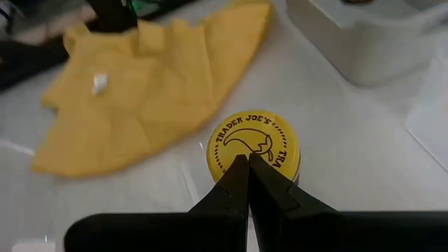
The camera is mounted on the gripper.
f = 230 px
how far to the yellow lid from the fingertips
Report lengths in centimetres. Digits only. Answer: 2.2
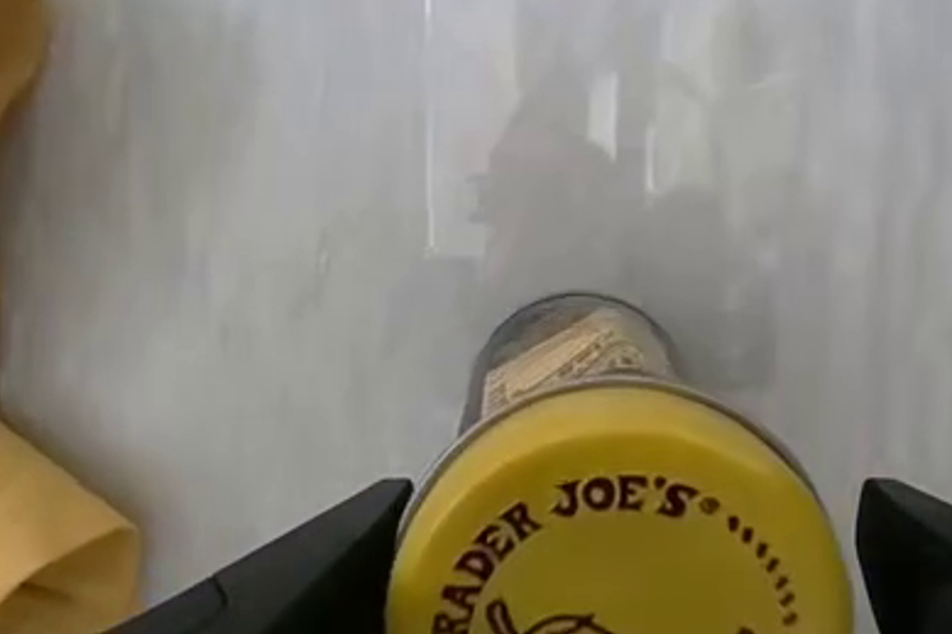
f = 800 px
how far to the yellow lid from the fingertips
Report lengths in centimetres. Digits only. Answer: 3.3
